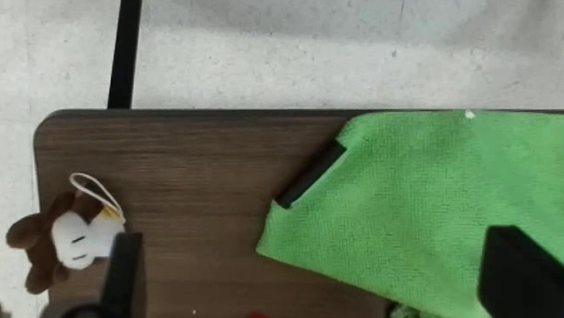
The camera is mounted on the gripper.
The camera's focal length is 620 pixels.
Which is farther away in this picture, the point at [157, 47] or the point at [266, 181]?
Options: the point at [266, 181] | the point at [157, 47]
=> the point at [157, 47]
At what distance from the camera does the point at [378, 122] appear?
Options: 64.9 cm | 36.2 cm
=> 36.2 cm
Work out how far the point at [378, 122] is from the point at [157, 47].
Options: 115.5 cm | 54.3 cm | 168.6 cm | 79.2 cm
=> 79.2 cm
distance camera the point at [126, 159]
Options: 35.7 cm | 68.7 cm
=> 35.7 cm
